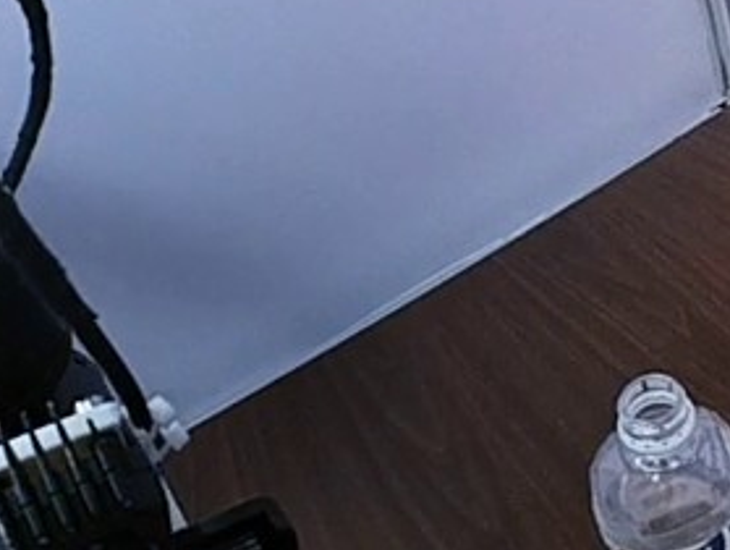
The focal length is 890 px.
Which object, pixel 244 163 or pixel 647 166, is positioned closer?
pixel 244 163

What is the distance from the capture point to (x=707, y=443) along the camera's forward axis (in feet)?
1.088

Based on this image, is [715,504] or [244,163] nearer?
[715,504]

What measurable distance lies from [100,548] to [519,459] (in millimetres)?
437

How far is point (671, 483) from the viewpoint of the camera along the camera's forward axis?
328 mm

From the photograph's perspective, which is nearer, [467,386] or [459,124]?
[467,386]

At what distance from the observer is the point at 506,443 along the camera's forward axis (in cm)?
58.8

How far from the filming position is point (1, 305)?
0.227 metres

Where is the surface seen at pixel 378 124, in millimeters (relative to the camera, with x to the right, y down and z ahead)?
(11, -123, 723)

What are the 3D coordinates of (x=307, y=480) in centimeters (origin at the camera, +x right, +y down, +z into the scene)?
(-4.1, 14.9, 63.2)

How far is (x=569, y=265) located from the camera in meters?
0.698

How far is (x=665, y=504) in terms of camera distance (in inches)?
12.97

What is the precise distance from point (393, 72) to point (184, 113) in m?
0.173

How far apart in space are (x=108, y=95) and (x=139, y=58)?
0.118 ft

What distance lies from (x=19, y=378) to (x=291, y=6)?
0.479 meters

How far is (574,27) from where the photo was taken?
752 millimetres

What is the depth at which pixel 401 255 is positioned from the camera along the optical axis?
789 mm
